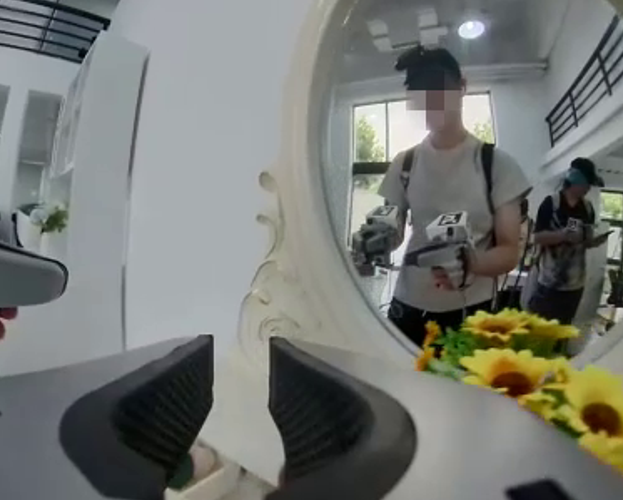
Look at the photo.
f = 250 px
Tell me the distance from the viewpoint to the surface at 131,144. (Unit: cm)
~84.5 cm
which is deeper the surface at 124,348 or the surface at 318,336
the surface at 124,348
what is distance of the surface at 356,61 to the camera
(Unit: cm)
~30.1 cm
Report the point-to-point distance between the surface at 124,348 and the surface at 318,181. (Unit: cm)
~122.4 cm
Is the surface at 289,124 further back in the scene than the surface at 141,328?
no
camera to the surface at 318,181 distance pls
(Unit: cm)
~31.5 cm
